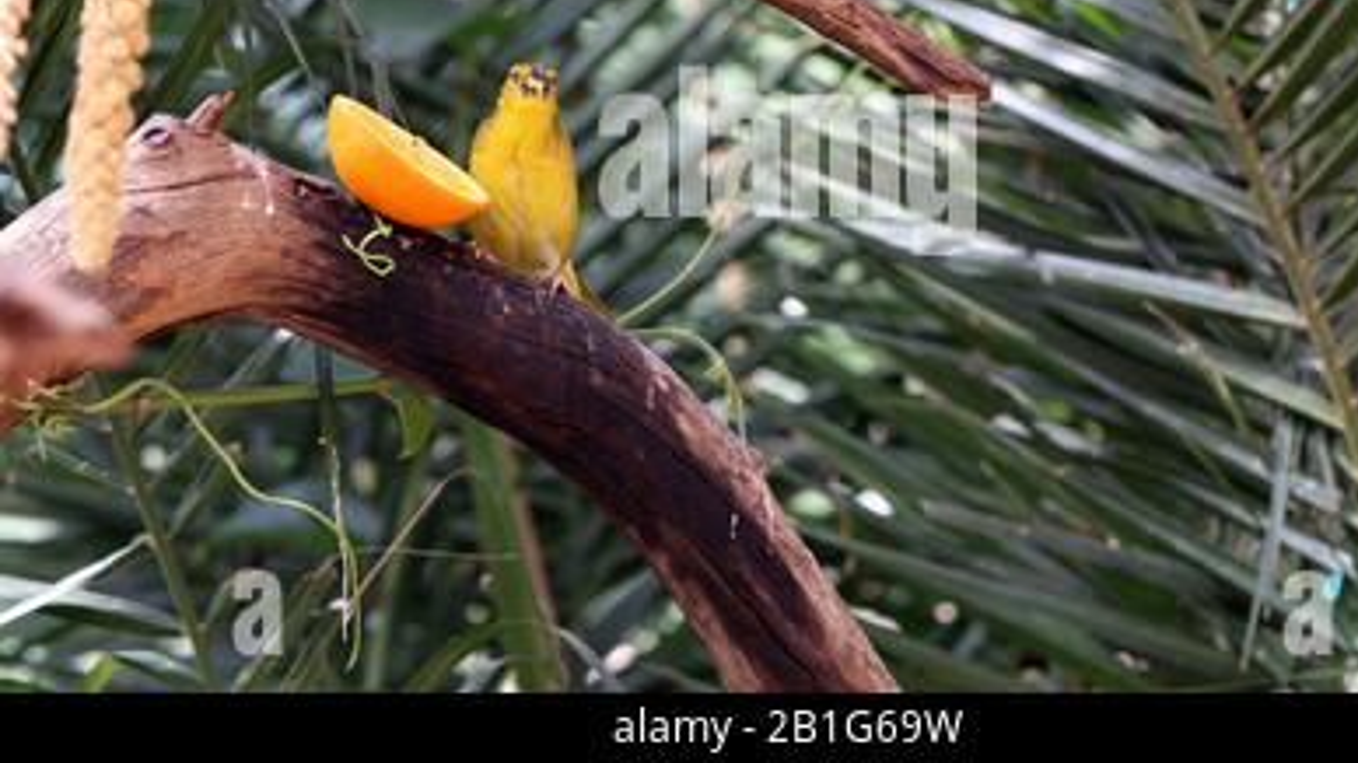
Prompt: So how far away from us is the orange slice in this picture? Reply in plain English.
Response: The depth is 5.4 feet.

